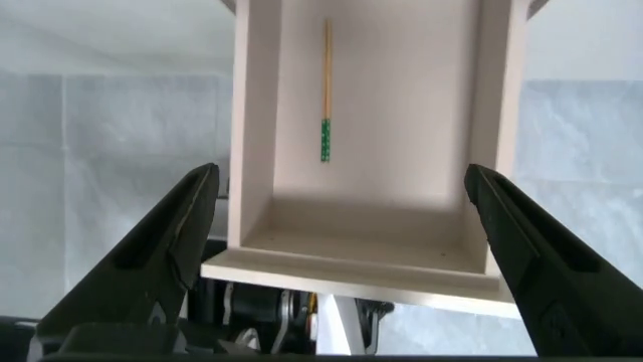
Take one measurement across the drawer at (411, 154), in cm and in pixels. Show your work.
Physical span ≈ 36.0 cm
Opposite edges: (232, 148), (512, 158)
Span in the image = √((512 - 232)² + (158 - 148)²) = 280 px
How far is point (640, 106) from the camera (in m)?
0.742
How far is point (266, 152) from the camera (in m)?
0.553
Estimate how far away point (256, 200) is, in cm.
53.1
